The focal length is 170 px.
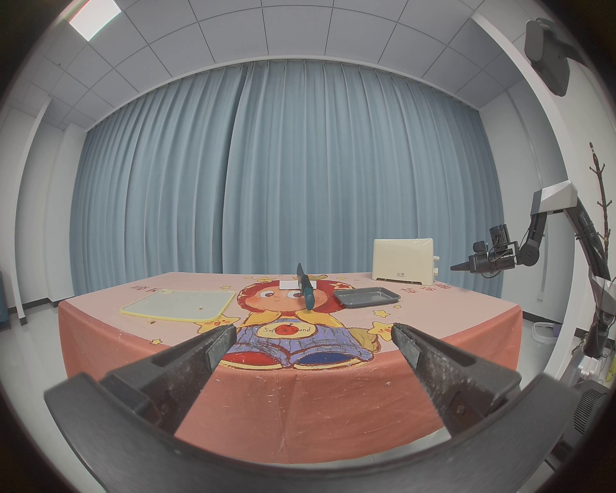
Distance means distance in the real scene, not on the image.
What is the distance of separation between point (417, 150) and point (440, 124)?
60.2 centimetres

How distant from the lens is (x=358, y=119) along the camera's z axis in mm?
1264

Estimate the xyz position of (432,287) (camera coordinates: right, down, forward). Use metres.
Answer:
(0.417, 0.139, 0.462)

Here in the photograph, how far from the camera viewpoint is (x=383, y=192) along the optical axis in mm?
1283

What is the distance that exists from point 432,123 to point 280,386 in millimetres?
2312

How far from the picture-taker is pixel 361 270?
1.26 m

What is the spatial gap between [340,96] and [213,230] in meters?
1.70

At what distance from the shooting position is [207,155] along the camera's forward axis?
1194 mm

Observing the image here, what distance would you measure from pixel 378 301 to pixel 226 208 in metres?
1.20

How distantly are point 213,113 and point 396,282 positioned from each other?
6.369ft

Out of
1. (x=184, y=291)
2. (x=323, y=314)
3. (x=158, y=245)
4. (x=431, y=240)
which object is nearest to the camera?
(x=323, y=314)

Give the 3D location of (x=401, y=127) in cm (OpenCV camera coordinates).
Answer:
(91.8, -114.0, 126.8)

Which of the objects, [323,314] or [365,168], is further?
[365,168]

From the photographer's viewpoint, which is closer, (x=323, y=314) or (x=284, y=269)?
(x=323, y=314)

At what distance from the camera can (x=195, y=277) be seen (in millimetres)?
641

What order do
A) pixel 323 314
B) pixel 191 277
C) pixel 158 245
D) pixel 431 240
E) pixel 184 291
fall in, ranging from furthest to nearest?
pixel 158 245
pixel 191 277
pixel 431 240
pixel 184 291
pixel 323 314

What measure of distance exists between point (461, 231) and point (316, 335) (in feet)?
6.17

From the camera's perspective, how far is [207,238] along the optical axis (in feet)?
3.94

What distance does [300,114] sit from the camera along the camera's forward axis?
4.040ft

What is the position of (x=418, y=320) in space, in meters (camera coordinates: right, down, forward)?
(0.215, 0.145, 0.267)

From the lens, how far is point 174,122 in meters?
1.16

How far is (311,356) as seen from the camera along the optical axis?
19.6 centimetres

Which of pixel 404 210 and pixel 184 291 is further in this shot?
pixel 404 210
